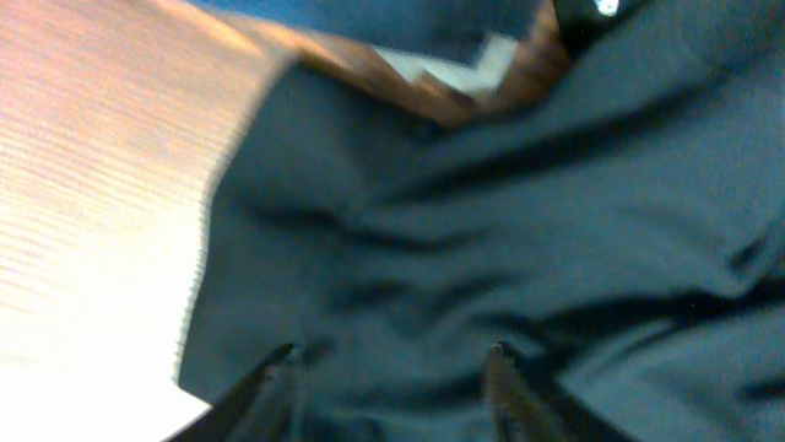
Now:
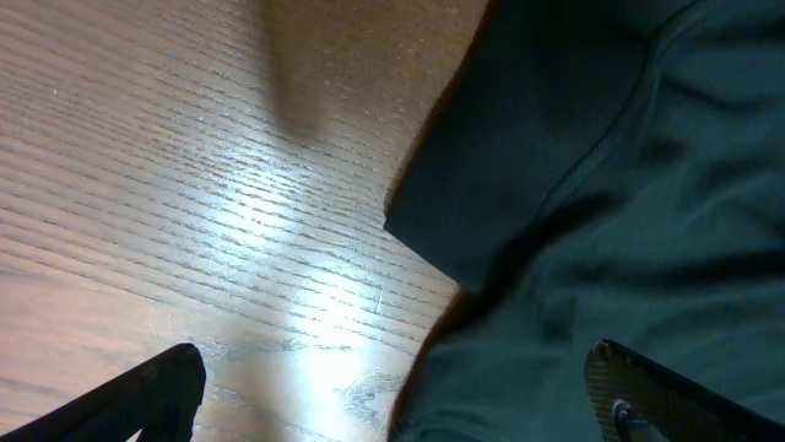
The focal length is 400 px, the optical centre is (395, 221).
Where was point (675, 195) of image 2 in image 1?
[641, 303]
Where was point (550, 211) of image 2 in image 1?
[535, 318]
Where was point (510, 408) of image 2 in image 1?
out of view
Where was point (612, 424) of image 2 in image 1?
on the gripper
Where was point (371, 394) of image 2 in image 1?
out of view
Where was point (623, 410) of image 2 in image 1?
on the gripper
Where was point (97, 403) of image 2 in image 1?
on the gripper
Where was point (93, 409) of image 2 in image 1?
on the gripper
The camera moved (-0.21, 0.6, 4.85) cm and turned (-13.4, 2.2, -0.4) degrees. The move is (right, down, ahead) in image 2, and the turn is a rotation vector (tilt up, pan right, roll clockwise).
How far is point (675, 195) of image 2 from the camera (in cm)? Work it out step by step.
Same point in image 1: (641, 303)
Lens distortion: small
Without the rotation = (641, 303) rotated by (13.4, -2.2, 0.4) degrees = (615, 209)
Shift in x = 615 − 675 = -60 px
Pixels from centre = 615 − 395 = 220 px
Depth = (focal length × move right − pixels from centre × move ahead) ÷ shift = (400 × (-0.21) − 220 × 4.85) ÷ (-60) = (-84 − 1067) ÷ (-60) = -1151 ÷ (-60) = 19.2 cm
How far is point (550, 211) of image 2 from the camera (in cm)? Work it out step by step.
Same point in image 1: (535, 318)
Lens distortion: small
Without the rotation = (535, 318) rotated by (13.4, -2.2, 0.4) degrees = (514, 223)
Shift in x = 514 − 550 = -36 px
Pixels from centre = 514 − 395 = 119 px
Depth = (focal length × move right − pixels from centre × move ahead) ÷ shift = (400 × (-0.21) − 119 × 4.85) ÷ (-36) = (-84 − 577.15) ÷ (-36) = -661.15 ÷ (-36) = 18.4 cm
